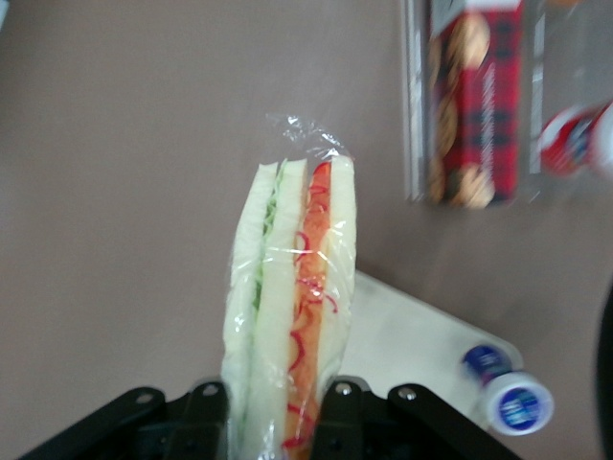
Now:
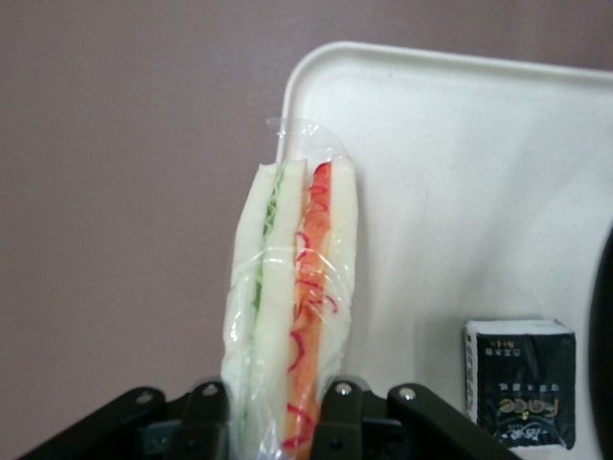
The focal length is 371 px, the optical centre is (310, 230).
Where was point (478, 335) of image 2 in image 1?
hidden
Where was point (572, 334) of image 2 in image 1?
hidden
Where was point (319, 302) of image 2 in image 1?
moved
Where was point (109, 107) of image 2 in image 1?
[203, 245]
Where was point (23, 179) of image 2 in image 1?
[137, 265]
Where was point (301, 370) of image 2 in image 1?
moved
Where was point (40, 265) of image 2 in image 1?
[131, 314]
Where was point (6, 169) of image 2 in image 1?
[128, 255]
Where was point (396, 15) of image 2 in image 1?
[372, 255]
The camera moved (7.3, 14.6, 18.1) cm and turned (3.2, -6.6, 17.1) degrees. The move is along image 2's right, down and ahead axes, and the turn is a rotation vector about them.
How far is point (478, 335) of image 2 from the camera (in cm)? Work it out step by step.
In image 1: hidden, so can't triangulate
Depth ≈ 20.5 cm
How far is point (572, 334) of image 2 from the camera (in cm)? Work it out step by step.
In image 1: hidden, so can't triangulate
Depth ≈ 19.8 cm
